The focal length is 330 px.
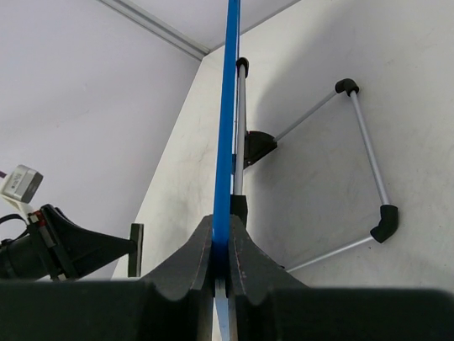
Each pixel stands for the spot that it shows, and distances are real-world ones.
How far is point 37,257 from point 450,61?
43.6 centimetres

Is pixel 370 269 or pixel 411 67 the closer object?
pixel 370 269

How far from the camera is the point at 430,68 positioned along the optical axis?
23.9cm

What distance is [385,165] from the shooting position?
0.239 metres

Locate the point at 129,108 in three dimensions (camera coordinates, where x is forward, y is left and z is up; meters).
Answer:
(0.802, 0.237, 0.151)

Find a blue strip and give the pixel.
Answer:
[227, 131]

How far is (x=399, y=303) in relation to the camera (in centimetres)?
3.1

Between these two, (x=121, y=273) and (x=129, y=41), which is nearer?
(x=121, y=273)

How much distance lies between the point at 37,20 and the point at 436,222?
815mm

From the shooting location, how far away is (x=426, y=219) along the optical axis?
0.198 m

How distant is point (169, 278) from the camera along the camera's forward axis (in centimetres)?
7.7

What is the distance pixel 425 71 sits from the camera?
9.54 inches

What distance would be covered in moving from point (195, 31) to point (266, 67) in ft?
1.095

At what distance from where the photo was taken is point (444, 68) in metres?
0.230

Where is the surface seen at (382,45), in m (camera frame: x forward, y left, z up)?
(0.292, -0.136, 0.109)

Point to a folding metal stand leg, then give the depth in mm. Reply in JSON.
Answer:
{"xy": [369, 152], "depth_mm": 254}

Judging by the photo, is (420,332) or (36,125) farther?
(36,125)

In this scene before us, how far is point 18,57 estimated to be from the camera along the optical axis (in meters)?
0.696

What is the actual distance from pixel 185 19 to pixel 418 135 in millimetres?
614
